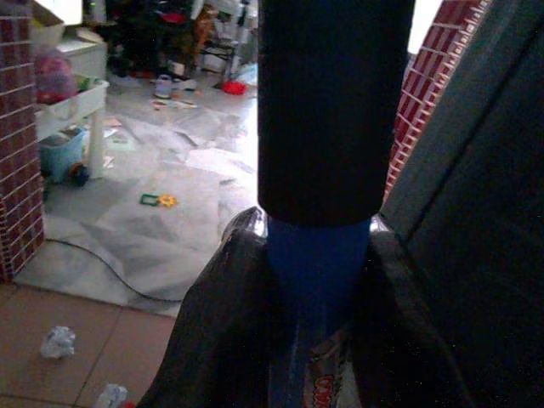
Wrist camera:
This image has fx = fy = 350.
Distance of point (440,228) from the lens? In cm, please.

It's roughly 81.5 cm from the lens.

Work out how far point (27,150) is from the camera's viewpoint. In cm, please.

It's roughly 86.7 cm from the lens.

In three-dimensional space, how far apart are point (114,379) and point (298,270)? In cm, please.

Roughly 93.7 cm.

What's the camera's distance to point (298,270)? In cm, please.

It's roughly 6.5 cm from the lens.

Which one is more distant from the lens: point (80,382) or point (60,25)?

My answer is point (60,25).

